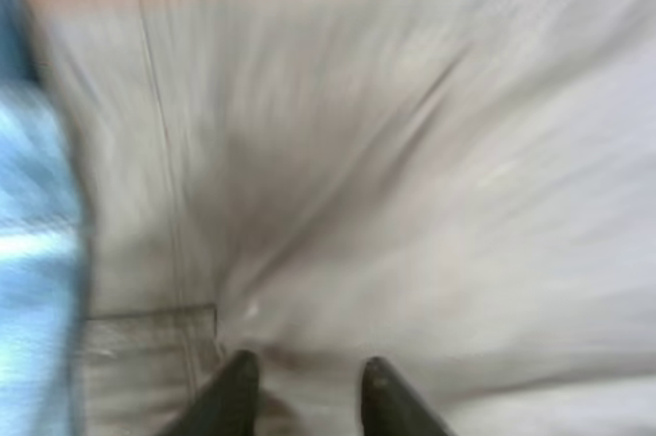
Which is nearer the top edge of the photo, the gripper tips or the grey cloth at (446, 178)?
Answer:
The grey cloth at (446, 178)
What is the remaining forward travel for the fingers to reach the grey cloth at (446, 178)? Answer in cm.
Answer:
About 7.8cm
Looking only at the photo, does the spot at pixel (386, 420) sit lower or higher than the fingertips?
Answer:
Lower
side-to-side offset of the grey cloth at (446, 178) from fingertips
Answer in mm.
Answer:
Right by 49mm
